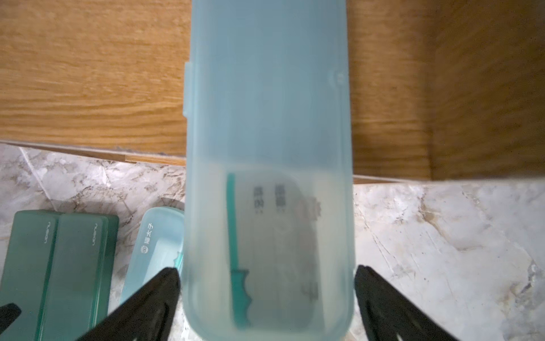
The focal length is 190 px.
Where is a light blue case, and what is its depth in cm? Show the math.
Position in the image: (267, 275)
Opposite edges: (187, 170), (351, 170)
Size in pixels = 351 - 187 = 164 px
Real size: about 7.5 cm
Distance = focal length * real size / size in pixels = 190 * 7.5 / 164 = 8.7 cm
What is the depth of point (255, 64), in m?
0.090
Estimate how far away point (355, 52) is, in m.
0.103
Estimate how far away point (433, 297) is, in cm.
24.3
